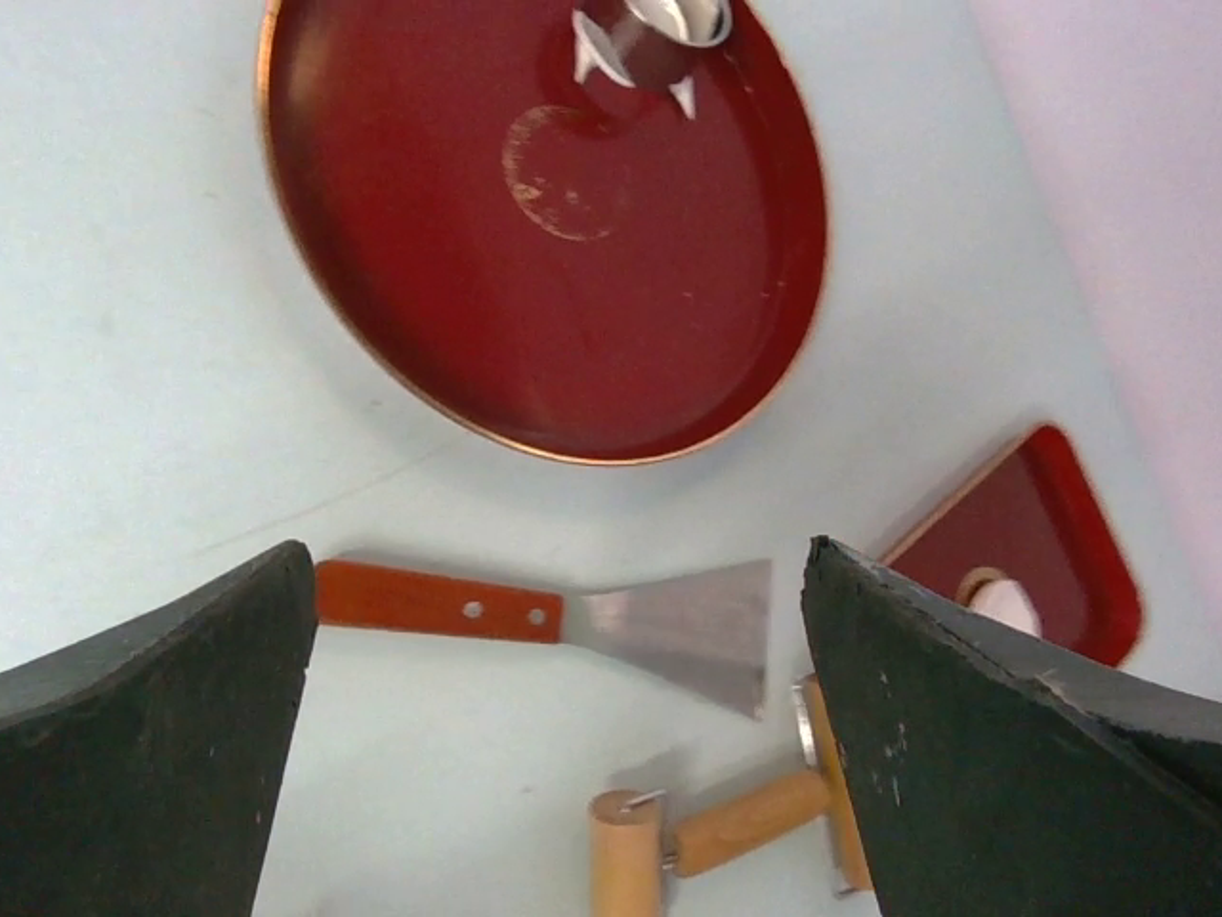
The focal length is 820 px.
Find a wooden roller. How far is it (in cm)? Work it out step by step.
Pixel: (625, 826)
Endpoints: (590, 853), (661, 853)
Size in the image = 661 − 590 = 71 px
True size ≈ 3.0 cm
Distance from the camera = focal length × true size / size in the image = 820 × 3.0 / 71 = 34.6 cm
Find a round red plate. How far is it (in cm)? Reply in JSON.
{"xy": [564, 239], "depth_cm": 40.0}
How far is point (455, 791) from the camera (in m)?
0.346
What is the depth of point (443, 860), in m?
0.340
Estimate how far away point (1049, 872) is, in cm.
7.5
